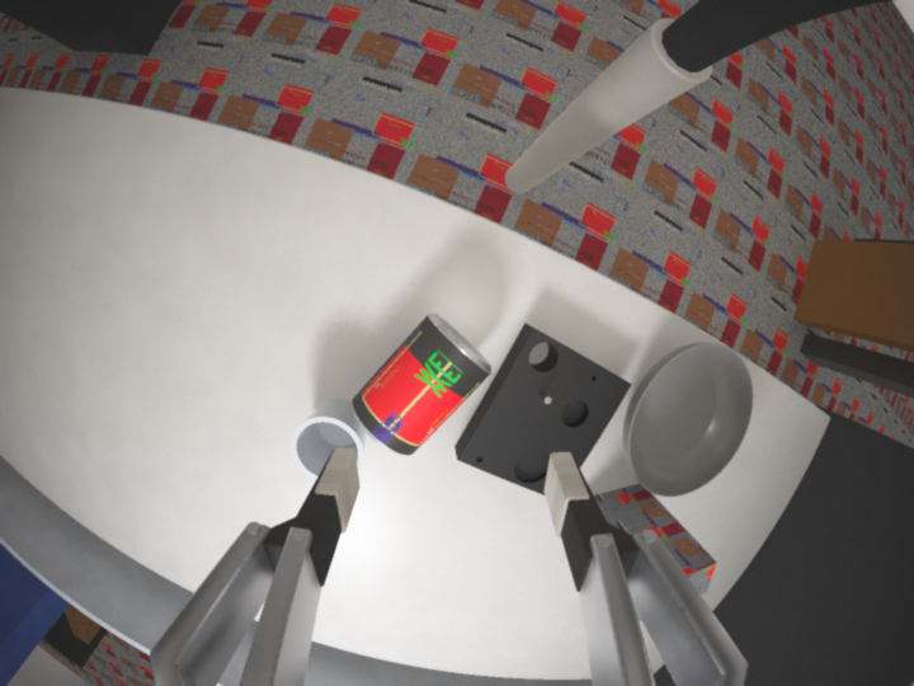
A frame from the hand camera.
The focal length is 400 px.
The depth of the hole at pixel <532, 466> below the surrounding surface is 0.7cm.
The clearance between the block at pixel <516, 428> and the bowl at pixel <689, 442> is 0.8cm.
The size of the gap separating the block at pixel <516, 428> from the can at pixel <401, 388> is 1.8cm.
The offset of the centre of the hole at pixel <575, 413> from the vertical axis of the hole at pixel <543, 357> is 6.8cm.
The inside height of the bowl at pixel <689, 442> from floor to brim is 4.0cm.
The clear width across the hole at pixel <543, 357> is 2.8cm.
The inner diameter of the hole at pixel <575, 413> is 2.9cm.
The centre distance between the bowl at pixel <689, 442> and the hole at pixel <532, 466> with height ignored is 18.9cm.
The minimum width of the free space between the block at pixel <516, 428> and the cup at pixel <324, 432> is 8.9cm.
